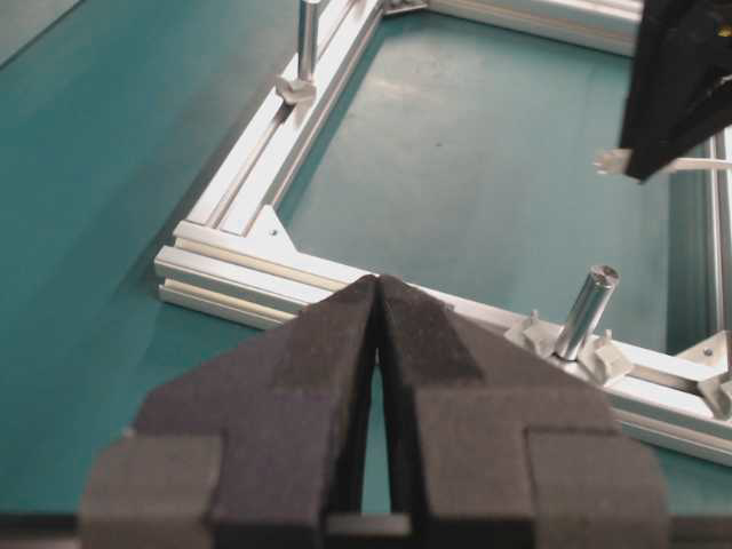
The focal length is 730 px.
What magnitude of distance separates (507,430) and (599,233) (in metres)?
0.373

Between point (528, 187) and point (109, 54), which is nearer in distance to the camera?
point (528, 187)

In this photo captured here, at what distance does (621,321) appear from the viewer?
1.243 feet

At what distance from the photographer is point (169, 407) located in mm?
79

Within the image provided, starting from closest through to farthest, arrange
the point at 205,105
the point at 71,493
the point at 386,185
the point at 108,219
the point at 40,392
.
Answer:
the point at 71,493
the point at 40,392
the point at 108,219
the point at 386,185
the point at 205,105

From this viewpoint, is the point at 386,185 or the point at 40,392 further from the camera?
the point at 386,185

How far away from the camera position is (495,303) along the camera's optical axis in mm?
380

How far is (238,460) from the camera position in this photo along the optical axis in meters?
0.070

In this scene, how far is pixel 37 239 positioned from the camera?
38.1 cm

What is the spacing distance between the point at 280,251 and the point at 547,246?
0.510 ft

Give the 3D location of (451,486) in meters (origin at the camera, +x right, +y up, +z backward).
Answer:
(0.009, -0.020, -0.067)

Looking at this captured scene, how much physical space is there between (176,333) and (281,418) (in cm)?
28.6

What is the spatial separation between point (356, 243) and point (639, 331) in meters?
0.156

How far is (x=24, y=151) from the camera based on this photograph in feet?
1.394

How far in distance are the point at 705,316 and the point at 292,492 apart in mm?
374

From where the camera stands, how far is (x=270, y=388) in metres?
0.082

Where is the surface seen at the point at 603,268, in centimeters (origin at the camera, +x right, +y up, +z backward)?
(10.4, 0.1, -30.2)

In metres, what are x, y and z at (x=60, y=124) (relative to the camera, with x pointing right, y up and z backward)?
(-0.179, 0.089, -0.443)

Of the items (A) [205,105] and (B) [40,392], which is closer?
(B) [40,392]

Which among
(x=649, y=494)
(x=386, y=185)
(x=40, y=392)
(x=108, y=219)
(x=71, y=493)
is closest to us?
(x=649, y=494)

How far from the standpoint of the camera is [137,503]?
65 millimetres

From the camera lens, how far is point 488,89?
0.507 m

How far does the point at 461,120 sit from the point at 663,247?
0.151 meters
